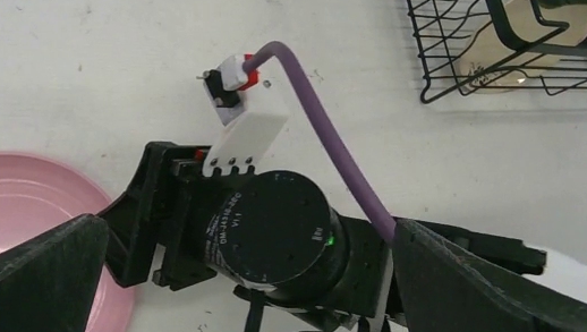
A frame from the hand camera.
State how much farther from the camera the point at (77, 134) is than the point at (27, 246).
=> 31.5 cm.
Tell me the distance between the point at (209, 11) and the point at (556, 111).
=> 45.8 cm.
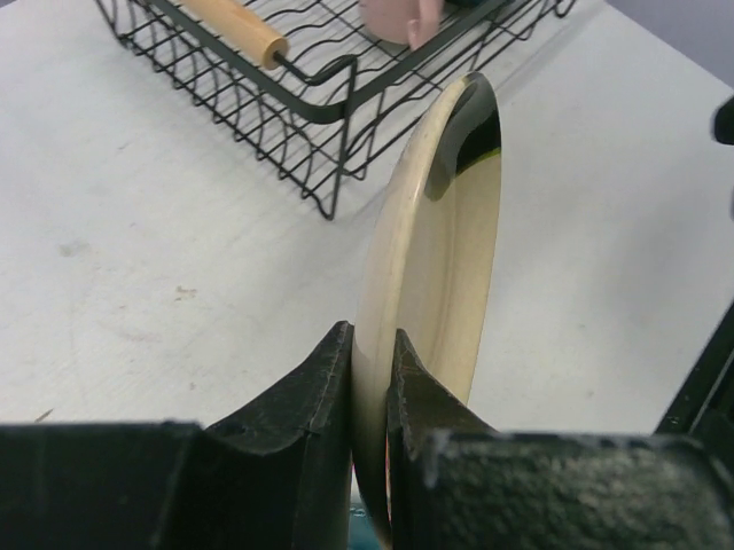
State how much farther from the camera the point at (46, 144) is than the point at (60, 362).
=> 6.8 cm.
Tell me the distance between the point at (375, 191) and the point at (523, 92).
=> 20.4 cm.
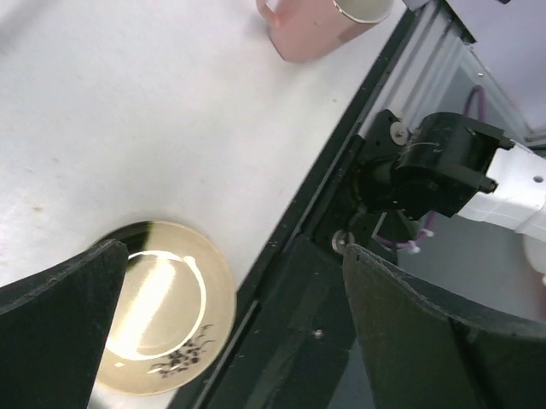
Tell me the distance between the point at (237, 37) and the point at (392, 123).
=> 22.2 cm.
